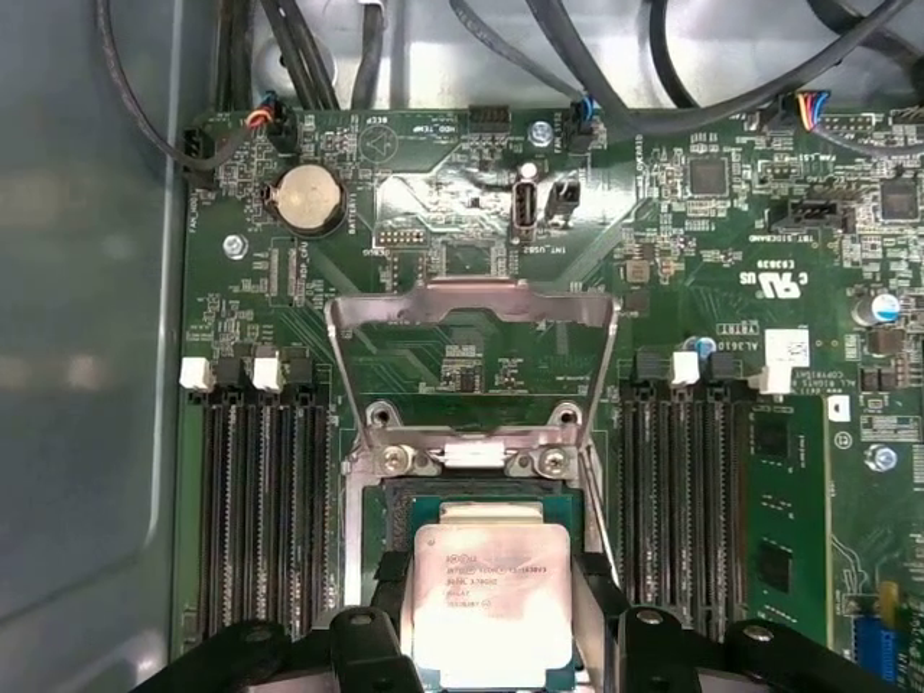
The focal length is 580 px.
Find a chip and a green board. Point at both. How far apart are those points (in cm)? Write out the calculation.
Chip: at (708, 172), depth ≈ 17.5 cm
Green board: at (679, 230), depth ≈ 17.4 cm
Difference in the image plane ≈ 2.0 cm
Depth difference = 17.5 − 17.4 = 0.1 cm
Straight-line distance = √(difference in the image plane² + depth difference²) = √(2.0² + 0.1²) = 2.0 cm
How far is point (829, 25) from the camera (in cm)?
16.9
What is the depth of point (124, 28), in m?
0.15
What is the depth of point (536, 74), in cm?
19.3
